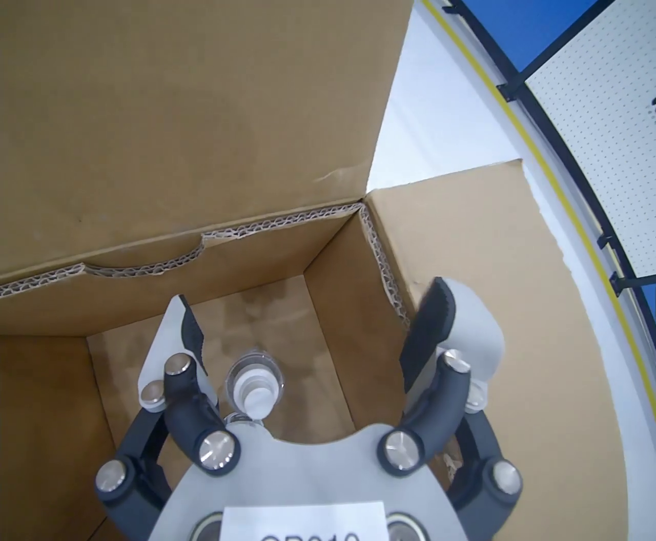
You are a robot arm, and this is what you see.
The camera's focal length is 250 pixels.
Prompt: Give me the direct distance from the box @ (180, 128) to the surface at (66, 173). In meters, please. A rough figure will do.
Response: Looks like 0.04 m.

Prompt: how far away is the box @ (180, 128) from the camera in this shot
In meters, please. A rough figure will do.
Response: I'd estimate 0.07 m.

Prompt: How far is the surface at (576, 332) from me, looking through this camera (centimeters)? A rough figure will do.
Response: About 15 cm from the camera.

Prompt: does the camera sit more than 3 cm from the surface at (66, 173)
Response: Yes

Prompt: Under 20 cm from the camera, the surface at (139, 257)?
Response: Yes

